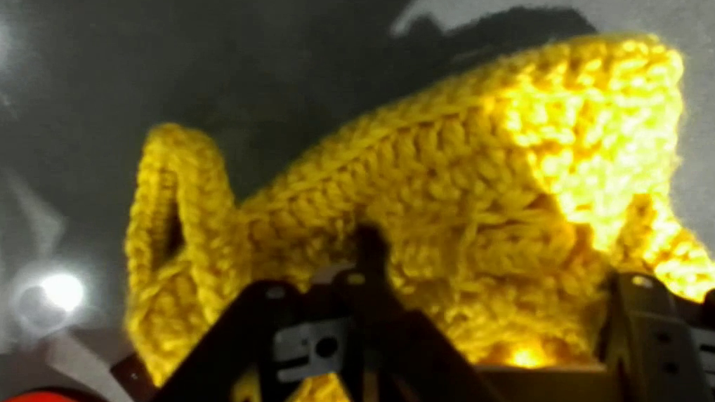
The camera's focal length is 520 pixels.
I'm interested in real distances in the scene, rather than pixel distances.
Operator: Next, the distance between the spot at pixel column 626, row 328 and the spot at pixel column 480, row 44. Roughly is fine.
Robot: Roughly 9 centimetres.
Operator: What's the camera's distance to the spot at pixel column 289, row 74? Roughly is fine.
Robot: Roughly 16 centimetres.
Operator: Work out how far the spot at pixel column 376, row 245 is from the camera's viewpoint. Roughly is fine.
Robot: Roughly 14 centimetres.
